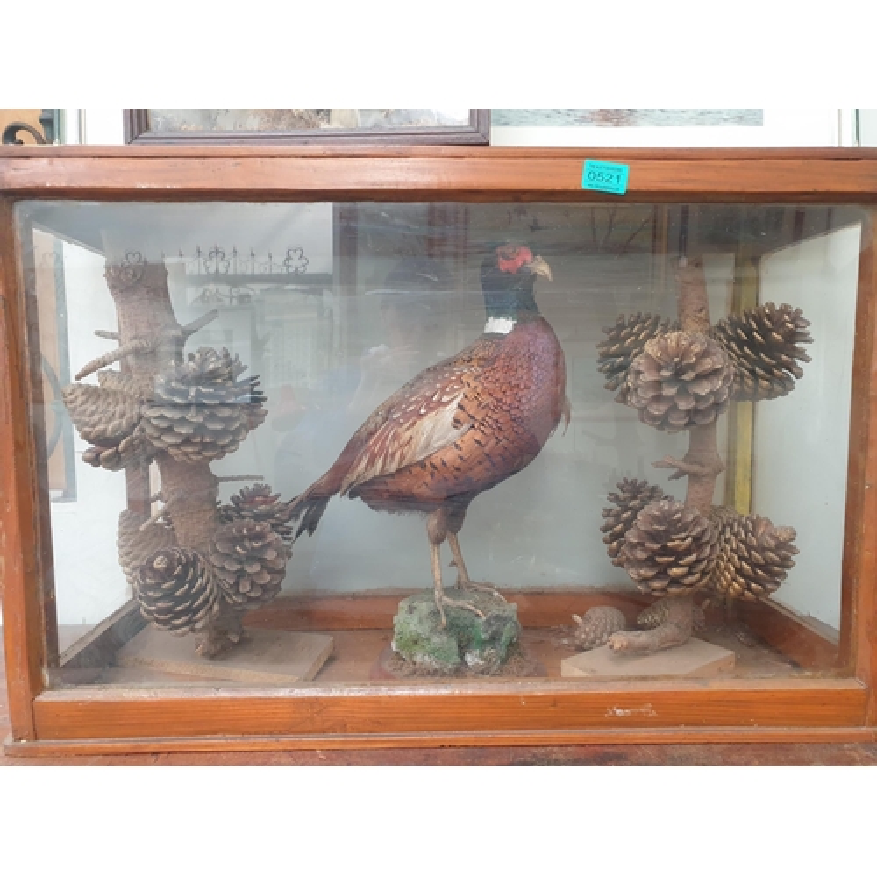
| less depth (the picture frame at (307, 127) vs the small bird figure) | the small bird figure |
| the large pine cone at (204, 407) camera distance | 42.5 inches |
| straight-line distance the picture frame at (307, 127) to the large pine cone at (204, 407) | 17.8 inches |
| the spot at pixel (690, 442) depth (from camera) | 45.8 inches |
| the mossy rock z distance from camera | 44.4 inches |
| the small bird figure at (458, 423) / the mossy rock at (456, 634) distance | 10.1 inches |
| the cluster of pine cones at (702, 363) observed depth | 42.0 inches |
